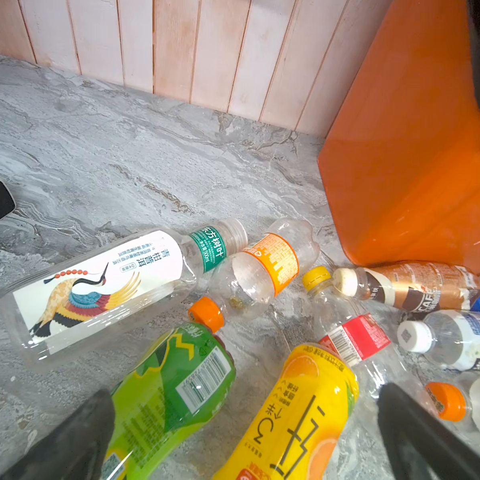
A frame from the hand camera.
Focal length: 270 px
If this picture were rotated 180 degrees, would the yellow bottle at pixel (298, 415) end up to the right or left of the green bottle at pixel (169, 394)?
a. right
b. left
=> b. left
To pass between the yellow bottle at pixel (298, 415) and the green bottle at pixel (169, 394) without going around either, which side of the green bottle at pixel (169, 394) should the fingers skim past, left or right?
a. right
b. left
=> a. right
